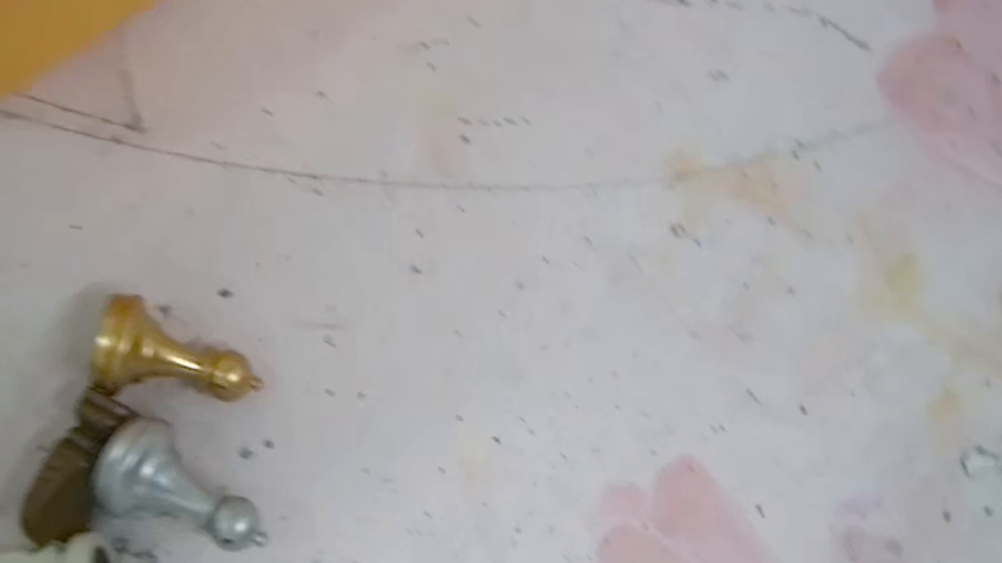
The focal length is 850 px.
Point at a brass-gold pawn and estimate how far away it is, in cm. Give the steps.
Location: (137, 355)
Endpoints: (94, 341), (236, 352)
Size in the image = sqrt((236 - 94)^2 + (352 - 341)^2) = 142 px
True size: about 3.5 cm
Depth = focal length * true size / size in the image = 850 * 3.5 / 142 = 21.0 cm
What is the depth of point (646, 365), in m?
0.249
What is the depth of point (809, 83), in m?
0.270
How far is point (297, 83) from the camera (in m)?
0.249
